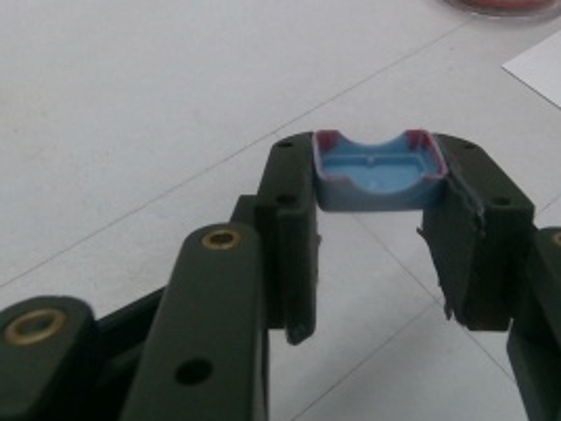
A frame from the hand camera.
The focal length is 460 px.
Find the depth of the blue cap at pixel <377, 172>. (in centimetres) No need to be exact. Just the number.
8
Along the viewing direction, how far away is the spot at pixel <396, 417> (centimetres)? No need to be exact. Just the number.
12
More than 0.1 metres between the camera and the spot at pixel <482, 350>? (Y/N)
Y
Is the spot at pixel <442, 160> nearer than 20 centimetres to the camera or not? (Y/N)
Y
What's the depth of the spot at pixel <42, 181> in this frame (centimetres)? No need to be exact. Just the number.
18
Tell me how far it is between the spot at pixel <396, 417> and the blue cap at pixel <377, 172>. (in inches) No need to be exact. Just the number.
3
